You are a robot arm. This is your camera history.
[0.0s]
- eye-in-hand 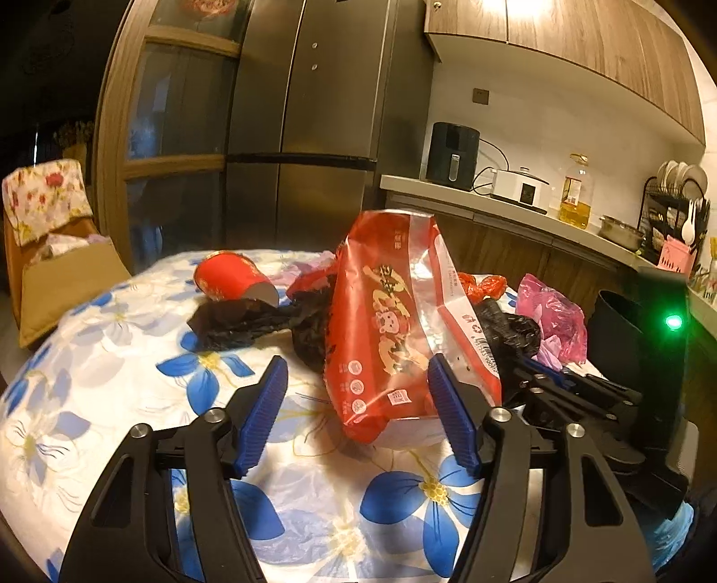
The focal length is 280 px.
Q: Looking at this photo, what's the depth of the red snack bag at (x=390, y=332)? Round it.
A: 14 centimeters.
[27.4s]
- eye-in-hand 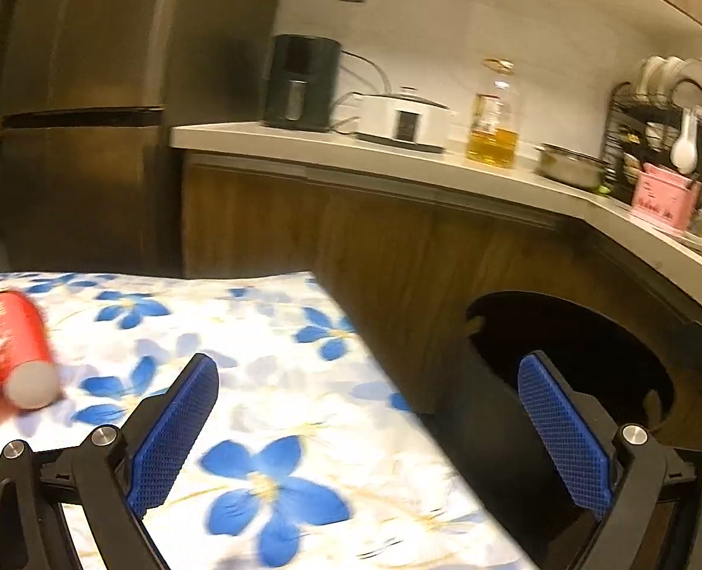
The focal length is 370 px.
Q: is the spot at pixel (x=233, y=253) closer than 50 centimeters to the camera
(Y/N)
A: N.
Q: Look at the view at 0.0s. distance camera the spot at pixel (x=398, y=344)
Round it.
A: 14 centimeters.
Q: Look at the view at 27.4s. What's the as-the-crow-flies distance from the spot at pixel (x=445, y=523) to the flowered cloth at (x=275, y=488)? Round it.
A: 12 centimeters.
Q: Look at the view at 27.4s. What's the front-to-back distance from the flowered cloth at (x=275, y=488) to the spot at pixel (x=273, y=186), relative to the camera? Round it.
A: 59 centimeters.
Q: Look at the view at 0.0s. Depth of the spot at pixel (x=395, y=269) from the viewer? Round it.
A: 16 centimeters.
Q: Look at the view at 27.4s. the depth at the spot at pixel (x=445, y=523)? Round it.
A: 21 centimeters.
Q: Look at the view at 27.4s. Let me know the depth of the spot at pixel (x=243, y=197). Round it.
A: 83 centimeters.
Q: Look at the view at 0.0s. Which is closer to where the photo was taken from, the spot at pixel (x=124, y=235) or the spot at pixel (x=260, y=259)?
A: The spot at pixel (x=260, y=259).
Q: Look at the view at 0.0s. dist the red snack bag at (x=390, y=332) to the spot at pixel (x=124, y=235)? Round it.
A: 113 centimeters.
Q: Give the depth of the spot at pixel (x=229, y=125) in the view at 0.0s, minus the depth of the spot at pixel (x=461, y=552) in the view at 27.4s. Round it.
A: 80 centimeters.
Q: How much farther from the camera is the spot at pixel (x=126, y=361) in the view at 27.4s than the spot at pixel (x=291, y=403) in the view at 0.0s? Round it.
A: 9 centimeters.
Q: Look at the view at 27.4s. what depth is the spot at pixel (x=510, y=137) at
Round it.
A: 99 centimeters.
